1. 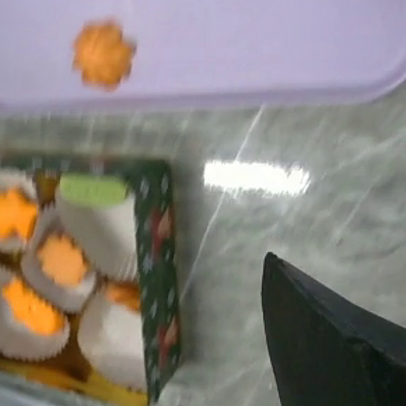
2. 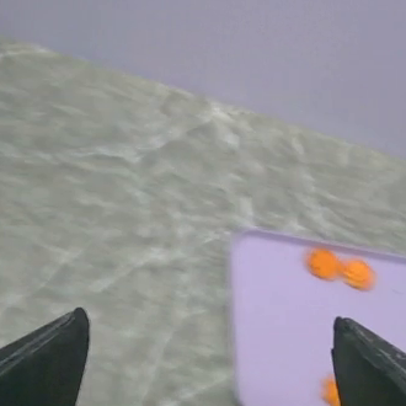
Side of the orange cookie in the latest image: right.
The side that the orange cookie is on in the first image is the left.
